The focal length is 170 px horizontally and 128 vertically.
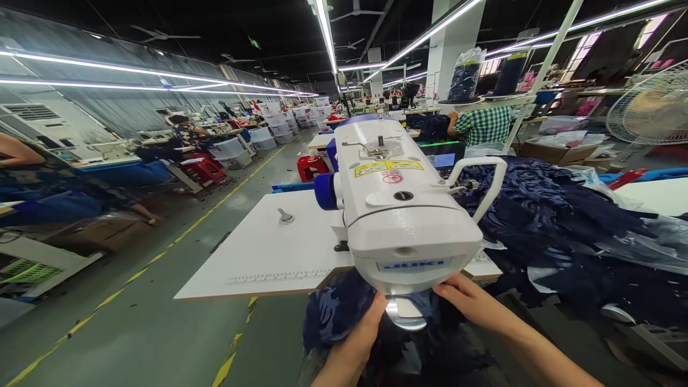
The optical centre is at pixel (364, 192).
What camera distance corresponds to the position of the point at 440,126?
165.8cm

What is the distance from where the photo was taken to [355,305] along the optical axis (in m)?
0.214

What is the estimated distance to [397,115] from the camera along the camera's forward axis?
209.5cm

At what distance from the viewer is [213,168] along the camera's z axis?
3654 mm

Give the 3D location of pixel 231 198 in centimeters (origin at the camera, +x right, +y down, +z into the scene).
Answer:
(-203.4, 12.3, 258.9)

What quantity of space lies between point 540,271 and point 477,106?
55.4cm

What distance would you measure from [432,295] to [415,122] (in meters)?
1.883

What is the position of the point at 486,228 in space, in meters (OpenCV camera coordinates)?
(0.270, 0.105, 0.376)

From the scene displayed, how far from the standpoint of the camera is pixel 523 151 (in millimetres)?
1808

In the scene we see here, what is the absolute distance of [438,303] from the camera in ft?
0.783

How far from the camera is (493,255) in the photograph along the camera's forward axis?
40.5 centimetres

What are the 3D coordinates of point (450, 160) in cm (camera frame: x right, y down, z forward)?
(20.4, -9.9, 40.4)

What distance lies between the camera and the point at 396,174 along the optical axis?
0.459 ft

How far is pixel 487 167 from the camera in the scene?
49.5 centimetres
